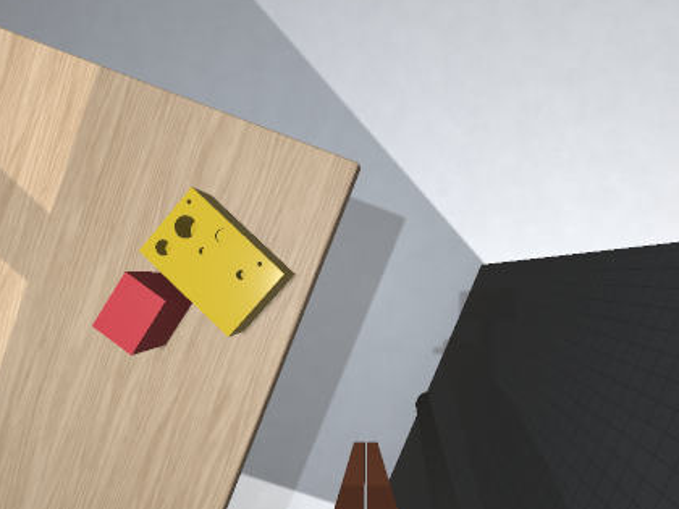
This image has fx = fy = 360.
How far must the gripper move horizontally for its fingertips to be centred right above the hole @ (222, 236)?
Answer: 22.8 cm
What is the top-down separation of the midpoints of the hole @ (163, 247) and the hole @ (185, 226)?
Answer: 3.9 cm
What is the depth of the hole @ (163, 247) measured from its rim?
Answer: 2.0 cm
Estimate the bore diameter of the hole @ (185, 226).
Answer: 2.9 cm
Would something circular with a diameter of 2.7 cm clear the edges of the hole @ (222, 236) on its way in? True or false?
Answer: False
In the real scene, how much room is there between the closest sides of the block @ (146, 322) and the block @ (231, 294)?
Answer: 1.2 cm
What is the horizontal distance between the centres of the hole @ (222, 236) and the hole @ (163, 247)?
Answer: 7.8 cm
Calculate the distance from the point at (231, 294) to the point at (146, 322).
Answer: 10.6 cm
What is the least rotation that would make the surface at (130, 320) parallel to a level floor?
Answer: 0 degrees
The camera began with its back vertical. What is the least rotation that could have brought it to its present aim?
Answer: 81 degrees
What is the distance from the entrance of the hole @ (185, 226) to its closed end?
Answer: 3.5 cm
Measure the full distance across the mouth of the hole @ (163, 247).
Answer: 2.0 cm
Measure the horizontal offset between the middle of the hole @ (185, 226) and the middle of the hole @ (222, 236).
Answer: 4.8 cm
